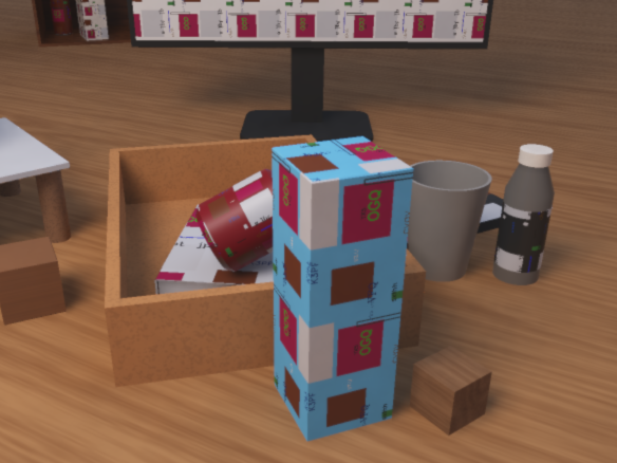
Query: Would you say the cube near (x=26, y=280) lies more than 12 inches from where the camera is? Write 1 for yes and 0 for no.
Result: 1
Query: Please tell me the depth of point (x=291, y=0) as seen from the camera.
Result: 42.4 inches
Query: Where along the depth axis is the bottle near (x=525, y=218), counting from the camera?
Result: 26.2 inches
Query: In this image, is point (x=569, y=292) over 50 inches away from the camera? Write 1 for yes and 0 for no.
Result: 0
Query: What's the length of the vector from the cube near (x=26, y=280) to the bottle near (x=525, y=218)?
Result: 18.7 inches
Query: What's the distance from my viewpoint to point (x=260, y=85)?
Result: 57.3 inches
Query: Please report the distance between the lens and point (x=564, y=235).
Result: 31.7 inches
